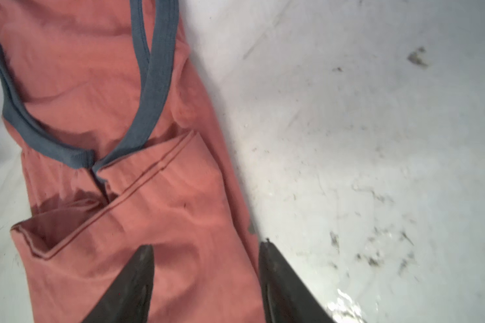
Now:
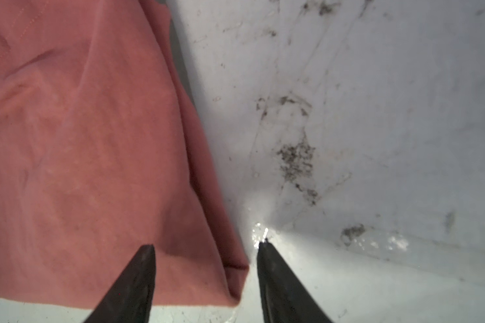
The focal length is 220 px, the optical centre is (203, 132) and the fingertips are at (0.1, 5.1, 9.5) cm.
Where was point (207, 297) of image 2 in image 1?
out of view
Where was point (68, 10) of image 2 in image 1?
[177, 218]
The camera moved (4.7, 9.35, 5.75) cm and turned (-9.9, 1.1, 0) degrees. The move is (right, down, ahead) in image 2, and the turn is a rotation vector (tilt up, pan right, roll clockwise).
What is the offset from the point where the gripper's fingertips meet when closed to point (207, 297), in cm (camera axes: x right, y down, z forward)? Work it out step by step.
Match in image 1: out of view, so can't triangulate
Depth by eye ~ 12.1 cm
Right of the camera ~ 0.2 cm
Down from the camera ~ 8.5 cm
From the fingertips = (right, down, depth) - fingertips = (0.2, 8.5, 12.1) - (0.1, 5.1, 9.5) = (0.1, 3.4, 2.6) cm
Between the fingers? no
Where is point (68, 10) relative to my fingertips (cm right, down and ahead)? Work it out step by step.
Match in image 1: (177, 218)
Lens distortion: small, but non-square pixels can throw off triangulation
Depth by eye ~ 12.4 cm
Right of the camera ~ -7.6 cm
Down from the camera ~ -6.4 cm
From the fingertips = (right, down, depth) - fingertips = (-7.6, -6.4, 12.4) - (0.1, 5.1, 9.5) = (-7.7, -11.5, 2.9) cm
Between the fingers? no
